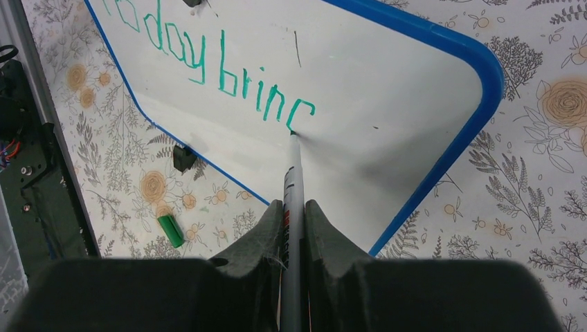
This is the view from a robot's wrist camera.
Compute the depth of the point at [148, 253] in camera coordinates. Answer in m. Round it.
0.36 metres.
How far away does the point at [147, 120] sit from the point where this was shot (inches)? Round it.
14 inches.
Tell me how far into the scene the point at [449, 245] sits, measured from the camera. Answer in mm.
262 millimetres.
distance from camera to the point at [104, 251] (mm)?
386 millimetres.
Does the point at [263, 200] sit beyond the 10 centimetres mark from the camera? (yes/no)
Yes.
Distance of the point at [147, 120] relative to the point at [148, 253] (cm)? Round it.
16 centimetres.
